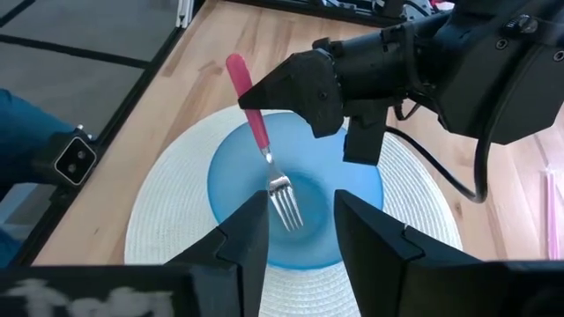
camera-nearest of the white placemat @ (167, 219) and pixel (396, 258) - pixel (396, 258)
